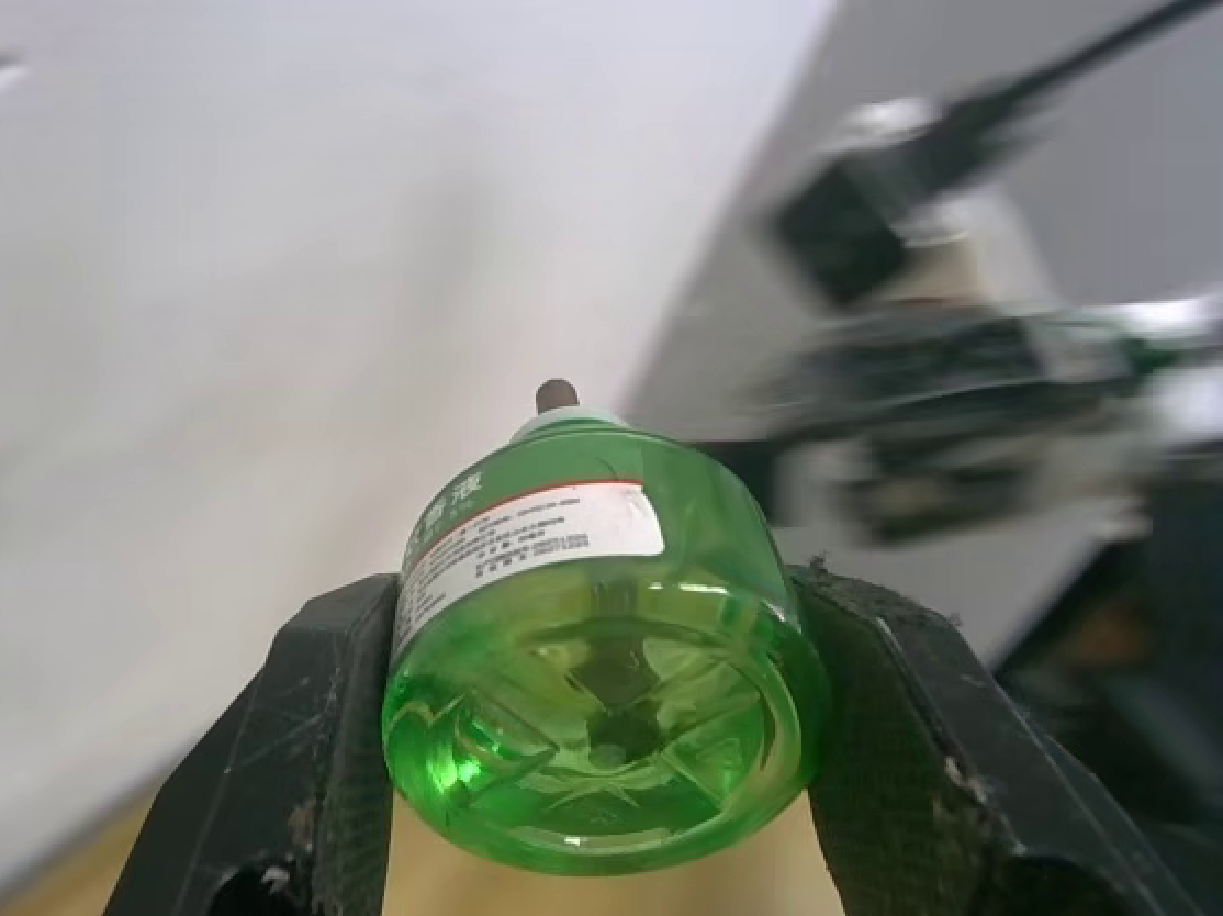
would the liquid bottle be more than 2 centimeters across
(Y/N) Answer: Y.
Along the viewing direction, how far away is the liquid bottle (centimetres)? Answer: ~8.0 centimeters.
